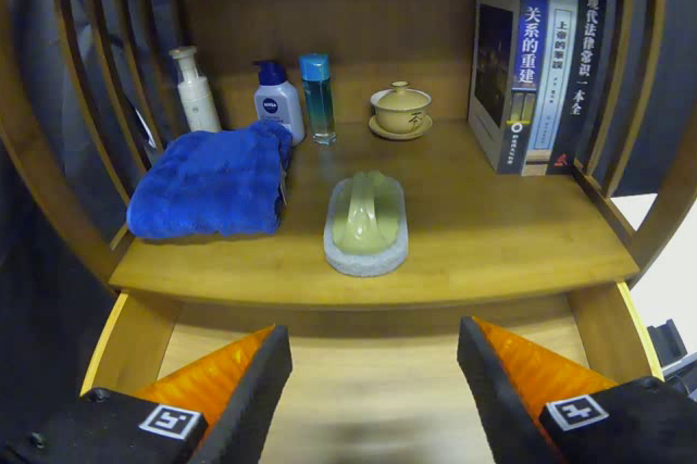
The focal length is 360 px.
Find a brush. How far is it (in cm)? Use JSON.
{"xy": [365, 224], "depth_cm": 27.1}
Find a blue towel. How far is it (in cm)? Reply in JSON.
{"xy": [213, 183], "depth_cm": 30.9}
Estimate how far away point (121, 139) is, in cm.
30.6
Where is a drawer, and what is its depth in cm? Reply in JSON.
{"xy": [362, 394], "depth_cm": 29.4}
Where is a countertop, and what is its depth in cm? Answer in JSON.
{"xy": [493, 242], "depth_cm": 30.4}
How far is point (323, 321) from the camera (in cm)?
36.8
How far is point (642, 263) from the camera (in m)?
0.250
